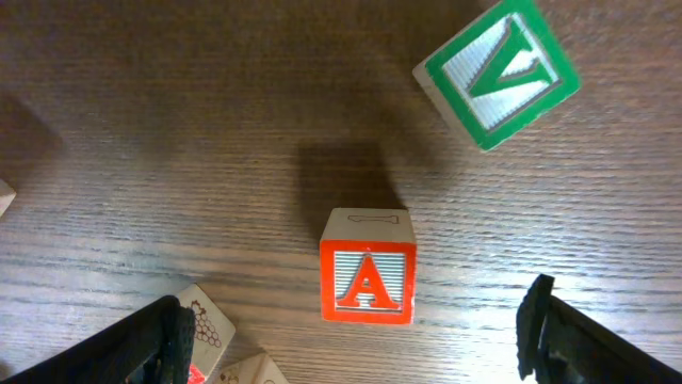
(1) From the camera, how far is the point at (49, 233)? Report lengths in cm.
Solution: 15.7 centimetres
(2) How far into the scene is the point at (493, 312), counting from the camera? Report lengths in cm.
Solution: 14.4 centimetres
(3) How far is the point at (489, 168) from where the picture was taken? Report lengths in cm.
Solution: 12.8 centimetres
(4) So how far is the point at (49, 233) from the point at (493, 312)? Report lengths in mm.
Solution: 200 millimetres
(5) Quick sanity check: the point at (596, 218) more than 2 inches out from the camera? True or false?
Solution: True
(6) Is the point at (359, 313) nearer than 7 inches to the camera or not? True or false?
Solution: True
